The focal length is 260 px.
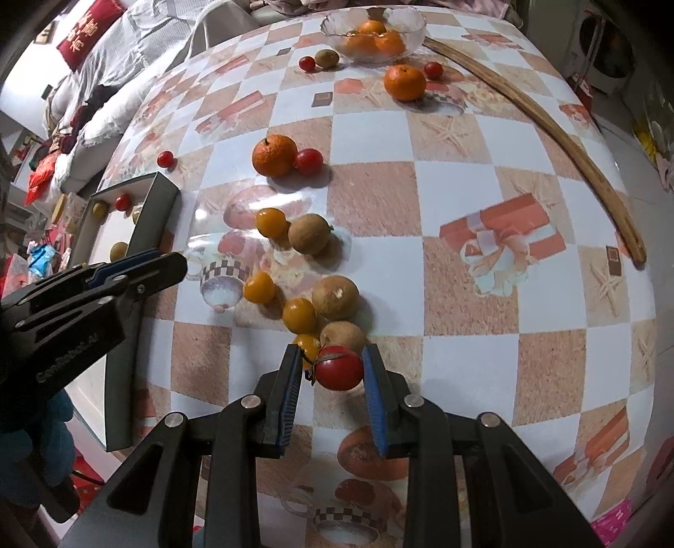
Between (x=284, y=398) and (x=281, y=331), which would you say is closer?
(x=284, y=398)

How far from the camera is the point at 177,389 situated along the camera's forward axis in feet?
0.588

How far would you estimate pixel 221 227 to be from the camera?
19.9cm

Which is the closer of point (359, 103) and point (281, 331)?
point (281, 331)

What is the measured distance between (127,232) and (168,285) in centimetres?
19.3

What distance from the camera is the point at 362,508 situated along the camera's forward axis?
12.5 cm

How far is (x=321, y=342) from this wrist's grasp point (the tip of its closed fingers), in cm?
1.7

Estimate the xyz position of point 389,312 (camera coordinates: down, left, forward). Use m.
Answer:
(0.015, -0.035, 0.155)

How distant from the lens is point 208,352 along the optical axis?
7.03 inches

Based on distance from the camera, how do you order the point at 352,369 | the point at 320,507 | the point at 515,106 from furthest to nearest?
the point at 515,106
the point at 320,507
the point at 352,369

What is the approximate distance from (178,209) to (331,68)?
9.11 inches

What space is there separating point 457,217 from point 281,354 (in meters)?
0.150

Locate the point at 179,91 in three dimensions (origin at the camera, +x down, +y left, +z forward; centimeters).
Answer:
(-35.7, 27.6, 30.7)

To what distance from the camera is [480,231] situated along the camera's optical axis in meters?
0.150

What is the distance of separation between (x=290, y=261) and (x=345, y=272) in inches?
1.55

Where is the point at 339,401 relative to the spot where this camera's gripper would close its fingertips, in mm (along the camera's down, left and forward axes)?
(34, -4, 20)

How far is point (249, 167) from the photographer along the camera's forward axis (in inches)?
8.16

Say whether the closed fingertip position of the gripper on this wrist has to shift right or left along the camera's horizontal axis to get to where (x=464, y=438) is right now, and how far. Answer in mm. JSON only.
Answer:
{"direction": "right", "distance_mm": 39}

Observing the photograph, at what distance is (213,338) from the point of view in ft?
0.590

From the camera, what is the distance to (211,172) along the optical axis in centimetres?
21.9

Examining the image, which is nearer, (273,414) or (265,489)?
(273,414)

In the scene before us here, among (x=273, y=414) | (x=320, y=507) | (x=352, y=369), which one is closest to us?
(x=273, y=414)

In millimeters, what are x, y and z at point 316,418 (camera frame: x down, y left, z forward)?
(83, 10, 150)

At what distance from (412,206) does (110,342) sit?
18.3cm

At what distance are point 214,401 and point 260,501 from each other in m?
0.086

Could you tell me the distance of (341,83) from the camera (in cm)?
20.8

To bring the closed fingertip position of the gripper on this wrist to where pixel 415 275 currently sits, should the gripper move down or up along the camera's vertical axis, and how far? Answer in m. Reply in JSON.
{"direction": "up", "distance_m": 0.044}
